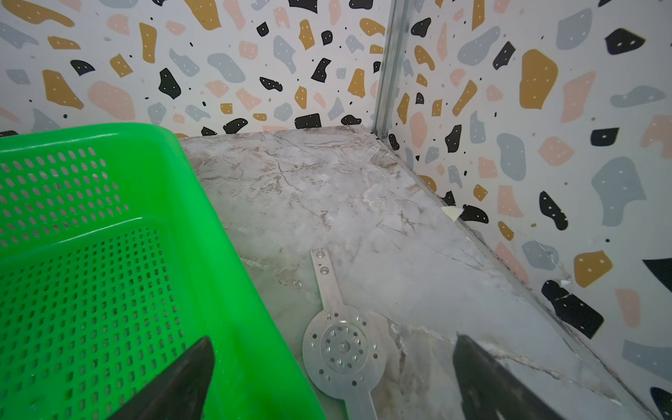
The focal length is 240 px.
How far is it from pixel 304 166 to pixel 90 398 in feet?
1.048

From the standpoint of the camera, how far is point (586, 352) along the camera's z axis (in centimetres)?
21.6

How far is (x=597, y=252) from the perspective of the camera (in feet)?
0.761

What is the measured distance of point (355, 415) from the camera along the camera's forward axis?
0.162 metres

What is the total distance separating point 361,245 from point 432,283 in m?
0.083

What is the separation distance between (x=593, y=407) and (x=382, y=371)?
0.156 metres

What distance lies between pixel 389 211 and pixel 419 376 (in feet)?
0.591

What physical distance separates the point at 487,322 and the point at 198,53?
52.6 cm

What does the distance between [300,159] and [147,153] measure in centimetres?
21.4

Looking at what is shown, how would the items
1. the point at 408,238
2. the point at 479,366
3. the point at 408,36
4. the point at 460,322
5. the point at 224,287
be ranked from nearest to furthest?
the point at 479,366 < the point at 224,287 < the point at 460,322 < the point at 408,238 < the point at 408,36

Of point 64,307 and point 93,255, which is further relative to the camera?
point 93,255

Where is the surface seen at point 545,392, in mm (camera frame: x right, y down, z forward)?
(159, 129, 184)

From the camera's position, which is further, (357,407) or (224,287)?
(357,407)

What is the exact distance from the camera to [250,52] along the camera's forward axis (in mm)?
420

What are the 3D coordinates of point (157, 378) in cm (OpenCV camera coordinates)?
(-5.3, 4.7, 7.2)

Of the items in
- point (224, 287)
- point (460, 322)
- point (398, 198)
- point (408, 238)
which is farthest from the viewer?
point (398, 198)

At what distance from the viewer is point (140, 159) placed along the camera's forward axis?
241 mm

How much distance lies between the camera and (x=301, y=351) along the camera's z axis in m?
0.193

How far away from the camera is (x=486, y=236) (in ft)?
1.128

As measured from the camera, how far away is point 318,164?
0.402 metres

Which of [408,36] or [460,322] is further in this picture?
[408,36]

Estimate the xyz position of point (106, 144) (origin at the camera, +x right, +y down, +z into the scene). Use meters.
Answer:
(-0.215, -0.057, 0.227)

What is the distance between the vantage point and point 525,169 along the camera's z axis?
11.20 inches
